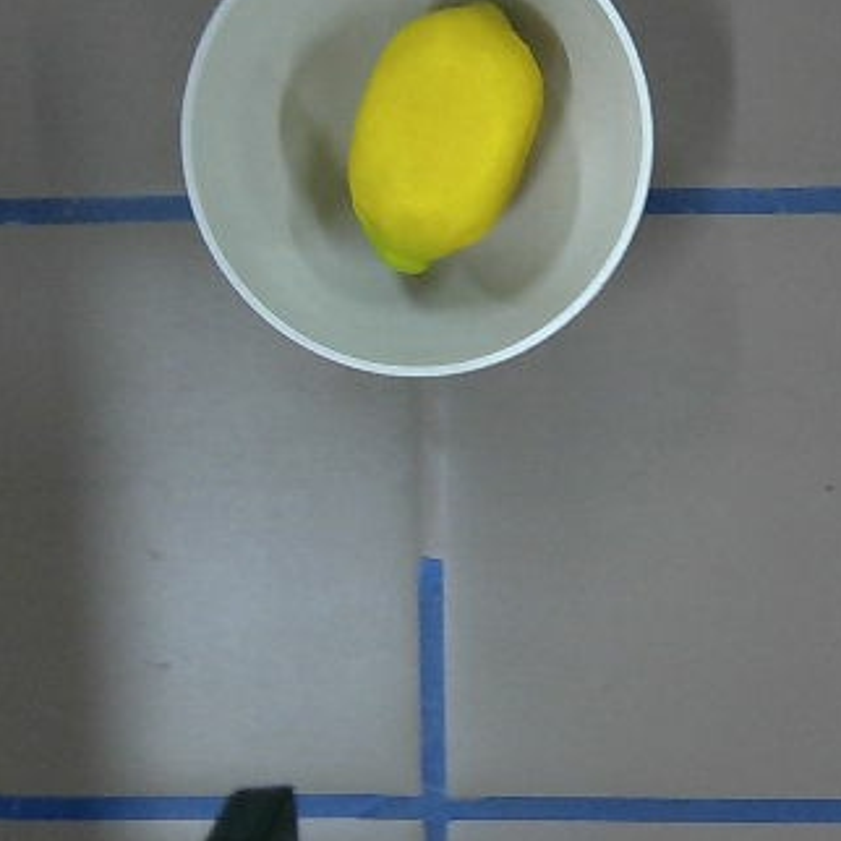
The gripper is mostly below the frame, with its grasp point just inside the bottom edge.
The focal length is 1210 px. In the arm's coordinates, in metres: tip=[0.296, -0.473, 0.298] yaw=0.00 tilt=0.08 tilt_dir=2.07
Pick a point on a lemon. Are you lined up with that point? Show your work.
Lemon: pixel (450, 103)
Where the gripper would land: (634, 487)
Offset right in the picture ≈ -0.059 m
Offset up in the picture ≈ 0.137 m
Picture right, in the arm's axes = (cos(yaw), sin(yaw)) = (cos(0.00), sin(0.00)) = (1.000, 0.000)
Picture up, in the arm's axes = (-sin(yaw), cos(yaw)) = (0.000, 1.000)
Move = offset right × picture right + offset up × picture up = -0.059 × (1.000, 0.000) + 0.137 × (0.000, 1.000) = (-0.059, 0.137) m
Goal = tip + move = (0.296, -0.473) + (-0.059, 0.137) = (0.237, -0.336) m
Length of the move = √((-0.059)² + 0.137²) = 0.149 m
Lined up (within 0.02 m)? 0.149 ≥ 0.02, so no
